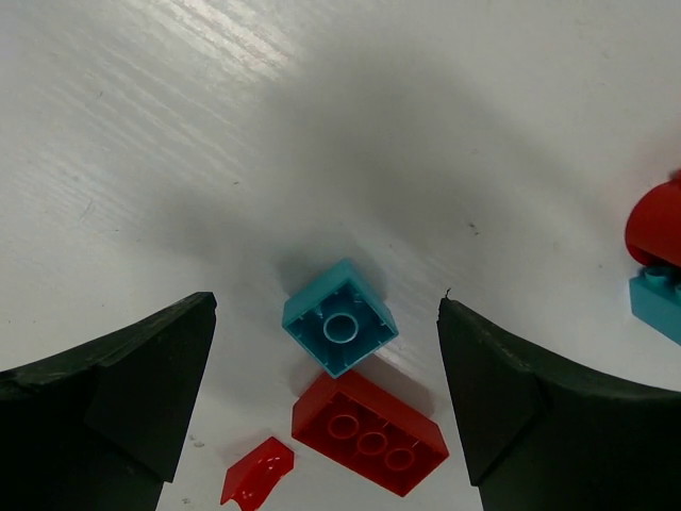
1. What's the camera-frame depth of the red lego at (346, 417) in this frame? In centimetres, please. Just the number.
17.6
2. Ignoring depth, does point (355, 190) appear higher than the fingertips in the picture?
yes
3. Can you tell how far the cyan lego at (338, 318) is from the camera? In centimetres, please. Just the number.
16.2
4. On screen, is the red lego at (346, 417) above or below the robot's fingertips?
below
